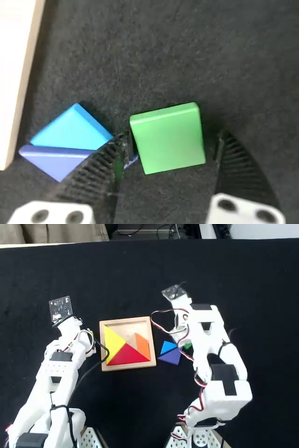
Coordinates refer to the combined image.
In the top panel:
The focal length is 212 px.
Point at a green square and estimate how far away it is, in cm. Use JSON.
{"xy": [168, 138], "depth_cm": 11.1}
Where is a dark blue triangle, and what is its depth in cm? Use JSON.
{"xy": [53, 158], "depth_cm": 11.4}
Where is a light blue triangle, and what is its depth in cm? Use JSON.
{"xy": [70, 127], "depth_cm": 10.9}
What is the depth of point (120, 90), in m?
0.112
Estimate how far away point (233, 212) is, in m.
0.073
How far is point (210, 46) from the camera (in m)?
0.104
